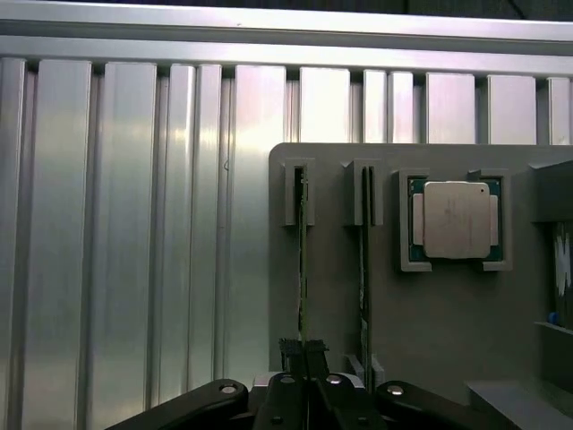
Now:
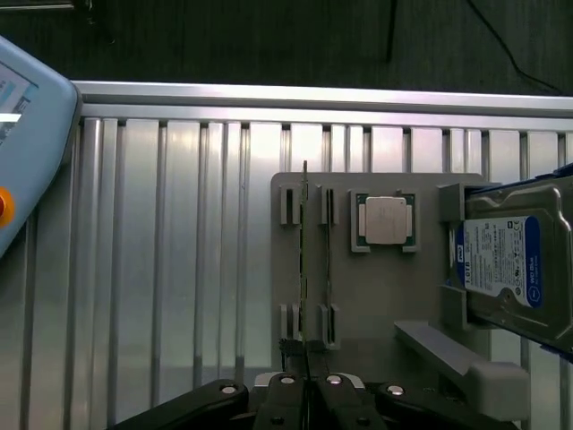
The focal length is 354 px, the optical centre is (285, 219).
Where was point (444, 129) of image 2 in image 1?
[539, 78]
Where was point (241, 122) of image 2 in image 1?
[222, 65]
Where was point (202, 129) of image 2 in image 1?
[161, 75]
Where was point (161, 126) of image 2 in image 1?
[95, 71]
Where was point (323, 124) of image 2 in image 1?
[351, 70]
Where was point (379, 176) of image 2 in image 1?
[443, 149]
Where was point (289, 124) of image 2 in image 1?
[298, 68]
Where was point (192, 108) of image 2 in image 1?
[145, 43]
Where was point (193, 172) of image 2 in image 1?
[146, 142]
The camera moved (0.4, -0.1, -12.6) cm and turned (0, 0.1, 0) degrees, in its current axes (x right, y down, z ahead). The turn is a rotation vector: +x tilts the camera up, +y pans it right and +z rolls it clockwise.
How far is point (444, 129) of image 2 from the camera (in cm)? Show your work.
Same point in image 1: (539, 78)
Lens distortion: small
Corrected for the turn = (539, 78) rotated by (0, -0.1, 0) degrees = (538, 78)
Disparity in x = 538 - 444 = 94 px
Pixels from centre = 538 - 285 = 253 px
Depth = (focal length * move right - pixels from centre * move ahead) / disparity = (354 * 0.4 - 253 * (-12.6)) / 94 = (141.6 - (-3187.8)) / 94 = 3329.4 / 94 = 35.4 cm
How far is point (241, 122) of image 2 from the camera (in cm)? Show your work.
Same point in image 1: (222, 65)
Lens distortion: small
Corrected for the turn = (222, 65) rotated by (0, -0.1, 0) degrees = (221, 65)
Disparity in y = 65 - 122 = -57 px
Pixels from centre = 65 - 219 = -154 px
Depth = (focal length * move down - pixels from centre * move ahead) / disparity = (354 * (-0.1) - (-154) * (-12.6)) / (-57) = (-35.4 - 1940.4) / (-57) = -1975.8 / (-57) = 34.7 cm
